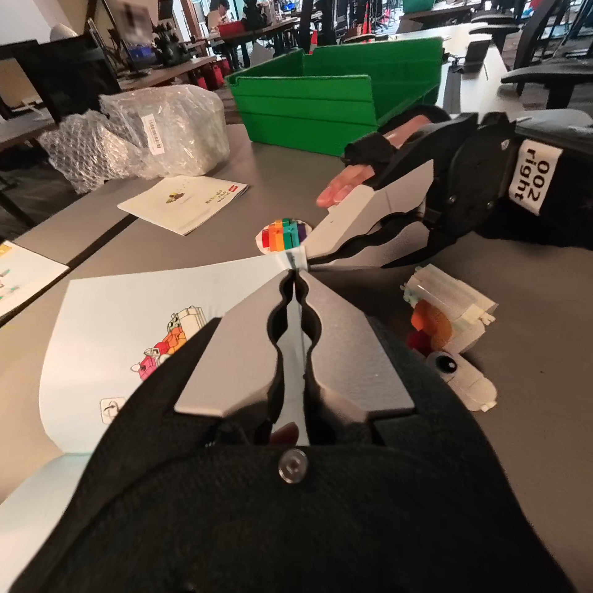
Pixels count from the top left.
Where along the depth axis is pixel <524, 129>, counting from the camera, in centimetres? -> Roughly 15.8 centimetres
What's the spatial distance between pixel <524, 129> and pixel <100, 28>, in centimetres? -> Roughly 755.9 centimetres
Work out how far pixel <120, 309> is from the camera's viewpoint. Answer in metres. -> Roughly 0.186 metres
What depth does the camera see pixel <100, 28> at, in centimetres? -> Roughly 459.0 centimetres
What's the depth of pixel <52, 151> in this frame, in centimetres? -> Roughly 38.0 centimetres
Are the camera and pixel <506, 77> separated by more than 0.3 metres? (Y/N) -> Y
